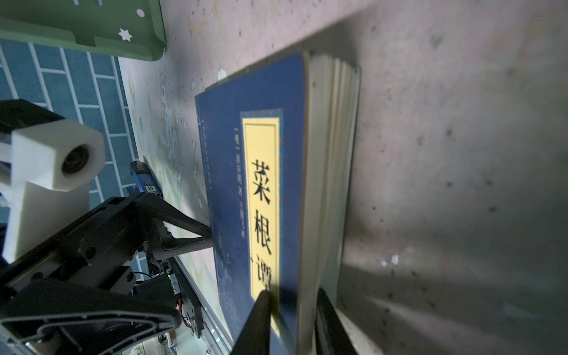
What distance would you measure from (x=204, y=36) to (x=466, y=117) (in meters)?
0.160

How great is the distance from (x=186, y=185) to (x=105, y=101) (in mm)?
438

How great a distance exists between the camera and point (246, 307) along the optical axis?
0.122 m

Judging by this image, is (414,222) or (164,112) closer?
(414,222)

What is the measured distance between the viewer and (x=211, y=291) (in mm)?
248

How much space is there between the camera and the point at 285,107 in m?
0.064

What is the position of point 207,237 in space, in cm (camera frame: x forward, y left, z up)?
(17.3, 7.0, -4.2)

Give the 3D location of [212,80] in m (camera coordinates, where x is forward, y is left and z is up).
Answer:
(0.145, 0.055, 0.071)

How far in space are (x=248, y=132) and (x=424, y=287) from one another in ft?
0.275

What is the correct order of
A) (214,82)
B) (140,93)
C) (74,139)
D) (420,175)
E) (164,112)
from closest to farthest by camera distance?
(420,175), (74,139), (214,82), (164,112), (140,93)

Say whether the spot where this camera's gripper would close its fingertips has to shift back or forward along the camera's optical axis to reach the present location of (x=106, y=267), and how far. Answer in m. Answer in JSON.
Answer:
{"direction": "forward", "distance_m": 0.050}

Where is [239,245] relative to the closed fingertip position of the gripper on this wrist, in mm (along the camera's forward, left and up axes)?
(22, 27, 18)

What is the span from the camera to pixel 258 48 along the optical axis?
103 mm

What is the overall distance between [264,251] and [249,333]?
28mm

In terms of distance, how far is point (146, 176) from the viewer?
388 millimetres

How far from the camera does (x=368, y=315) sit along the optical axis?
8.5 centimetres

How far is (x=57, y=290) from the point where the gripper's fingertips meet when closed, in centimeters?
11.8

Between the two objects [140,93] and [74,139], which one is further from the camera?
[140,93]

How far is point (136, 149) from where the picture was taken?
53.8cm

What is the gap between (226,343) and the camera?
0.244m

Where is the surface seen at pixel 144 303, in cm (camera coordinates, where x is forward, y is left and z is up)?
(11.4, 8.2, -6.2)

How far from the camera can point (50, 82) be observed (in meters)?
0.420

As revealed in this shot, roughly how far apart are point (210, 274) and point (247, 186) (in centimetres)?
19.0

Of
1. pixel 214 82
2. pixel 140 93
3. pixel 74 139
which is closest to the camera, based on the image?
pixel 74 139

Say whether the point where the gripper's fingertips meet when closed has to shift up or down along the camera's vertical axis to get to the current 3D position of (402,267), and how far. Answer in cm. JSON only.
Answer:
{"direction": "up", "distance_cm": 2.4}

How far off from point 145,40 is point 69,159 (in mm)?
144

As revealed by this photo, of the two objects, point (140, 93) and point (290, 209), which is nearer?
point (290, 209)
